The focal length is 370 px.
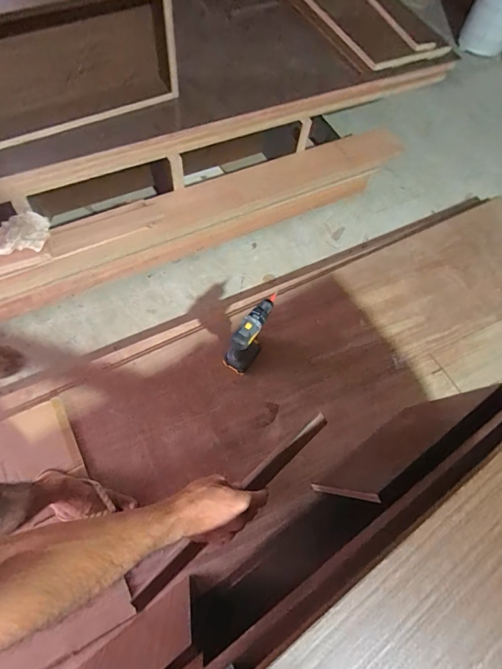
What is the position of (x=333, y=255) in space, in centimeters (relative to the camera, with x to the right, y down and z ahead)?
(32.5, -31.5, 148.2)

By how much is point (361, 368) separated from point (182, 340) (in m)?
0.586

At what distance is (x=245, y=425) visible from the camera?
1.086m

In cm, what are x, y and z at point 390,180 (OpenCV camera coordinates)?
(59.3, -65.4, 159.1)

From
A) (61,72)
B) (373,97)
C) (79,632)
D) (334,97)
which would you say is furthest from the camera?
(373,97)

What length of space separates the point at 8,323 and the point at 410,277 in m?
1.424

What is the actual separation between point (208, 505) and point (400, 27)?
166.4 centimetres

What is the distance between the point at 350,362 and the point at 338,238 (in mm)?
602

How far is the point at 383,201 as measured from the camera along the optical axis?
1.575 metres

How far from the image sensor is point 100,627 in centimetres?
85.5

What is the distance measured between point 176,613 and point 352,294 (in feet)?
3.385

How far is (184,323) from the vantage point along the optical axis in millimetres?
1272

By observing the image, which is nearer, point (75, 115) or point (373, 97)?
point (75, 115)

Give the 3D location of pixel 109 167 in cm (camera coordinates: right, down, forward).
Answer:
(-42.9, -50.6, 113.4)

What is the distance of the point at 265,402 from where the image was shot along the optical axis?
3.662 ft

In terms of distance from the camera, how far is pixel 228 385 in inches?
44.51

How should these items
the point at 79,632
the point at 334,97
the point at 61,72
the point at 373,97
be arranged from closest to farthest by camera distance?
the point at 79,632, the point at 61,72, the point at 334,97, the point at 373,97

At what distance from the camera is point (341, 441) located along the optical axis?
1092 mm

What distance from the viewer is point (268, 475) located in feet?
1.915

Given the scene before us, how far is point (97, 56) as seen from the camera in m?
1.074

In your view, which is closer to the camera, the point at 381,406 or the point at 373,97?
the point at 381,406

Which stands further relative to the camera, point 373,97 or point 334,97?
point 373,97

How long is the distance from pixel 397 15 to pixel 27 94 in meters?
1.325
